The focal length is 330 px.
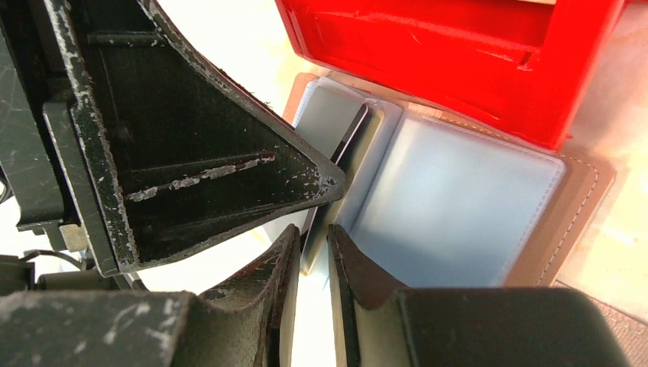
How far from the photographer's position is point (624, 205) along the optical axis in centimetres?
10.1

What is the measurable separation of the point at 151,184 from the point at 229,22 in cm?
21.4

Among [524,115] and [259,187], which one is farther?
[259,187]

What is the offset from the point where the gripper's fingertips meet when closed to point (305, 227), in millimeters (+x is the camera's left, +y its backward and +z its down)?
(5, -2, -1)

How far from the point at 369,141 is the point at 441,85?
0.04m

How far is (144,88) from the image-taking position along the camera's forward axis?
0.09 m

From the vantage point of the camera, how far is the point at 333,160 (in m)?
0.14

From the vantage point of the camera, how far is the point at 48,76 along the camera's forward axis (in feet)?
0.28

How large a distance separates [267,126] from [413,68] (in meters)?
0.05

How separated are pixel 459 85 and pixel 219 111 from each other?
7.4 cm

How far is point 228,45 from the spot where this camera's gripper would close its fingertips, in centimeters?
18.6

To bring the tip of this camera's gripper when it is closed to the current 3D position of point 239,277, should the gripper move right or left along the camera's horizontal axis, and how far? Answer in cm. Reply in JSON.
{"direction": "left", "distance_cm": 1.8}

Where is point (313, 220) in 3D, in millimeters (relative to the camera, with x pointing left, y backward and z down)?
(5, -151, 16)

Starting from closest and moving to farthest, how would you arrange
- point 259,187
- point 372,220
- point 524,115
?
1. point 524,115
2. point 259,187
3. point 372,220

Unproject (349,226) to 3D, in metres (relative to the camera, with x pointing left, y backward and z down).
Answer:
(-0.011, -0.150, 0.019)

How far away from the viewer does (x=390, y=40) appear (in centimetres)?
11.3

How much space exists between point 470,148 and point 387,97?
0.05 meters

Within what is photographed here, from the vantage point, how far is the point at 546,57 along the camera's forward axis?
0.249ft

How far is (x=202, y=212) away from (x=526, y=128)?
4.03 inches

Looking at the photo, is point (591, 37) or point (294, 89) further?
point (294, 89)

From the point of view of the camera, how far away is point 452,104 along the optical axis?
10.7cm

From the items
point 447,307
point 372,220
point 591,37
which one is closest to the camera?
point 447,307

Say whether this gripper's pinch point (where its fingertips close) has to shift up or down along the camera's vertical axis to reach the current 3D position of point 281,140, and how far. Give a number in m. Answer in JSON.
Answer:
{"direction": "up", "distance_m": 0.036}

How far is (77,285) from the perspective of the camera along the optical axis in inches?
13.72

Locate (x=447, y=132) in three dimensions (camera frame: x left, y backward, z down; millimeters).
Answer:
(-47, -125, -20)

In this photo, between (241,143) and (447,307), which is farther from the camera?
(241,143)

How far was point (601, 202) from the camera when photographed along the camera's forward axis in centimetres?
10.4
